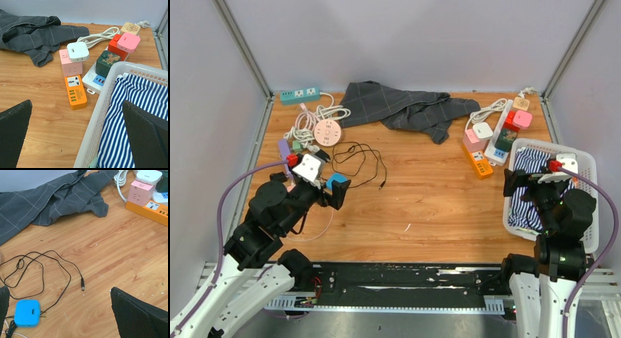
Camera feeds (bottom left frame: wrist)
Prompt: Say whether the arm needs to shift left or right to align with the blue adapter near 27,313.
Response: Left

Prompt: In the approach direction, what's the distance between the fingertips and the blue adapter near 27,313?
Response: ~0.088 meters

